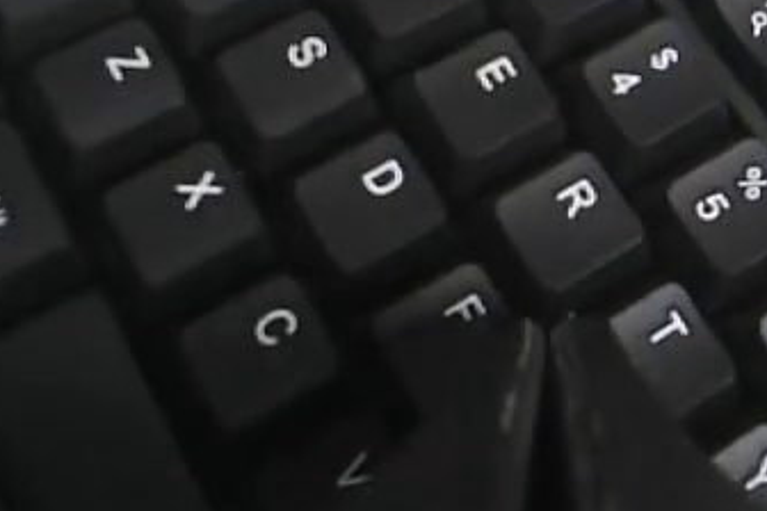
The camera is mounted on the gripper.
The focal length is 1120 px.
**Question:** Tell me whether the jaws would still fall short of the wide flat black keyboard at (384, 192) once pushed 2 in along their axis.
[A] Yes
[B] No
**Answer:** B

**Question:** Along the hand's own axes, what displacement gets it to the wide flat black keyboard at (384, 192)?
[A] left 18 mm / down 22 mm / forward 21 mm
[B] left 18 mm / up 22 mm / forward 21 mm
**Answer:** B

